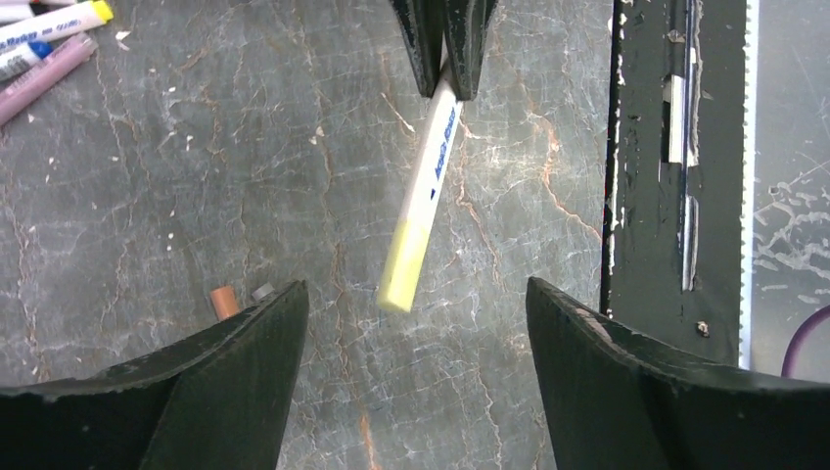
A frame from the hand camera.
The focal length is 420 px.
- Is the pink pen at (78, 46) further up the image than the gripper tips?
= yes
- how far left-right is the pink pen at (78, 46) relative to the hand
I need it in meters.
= left 0.193
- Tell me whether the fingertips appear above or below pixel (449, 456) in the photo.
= above
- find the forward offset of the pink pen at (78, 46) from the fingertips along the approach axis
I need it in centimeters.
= 15.6
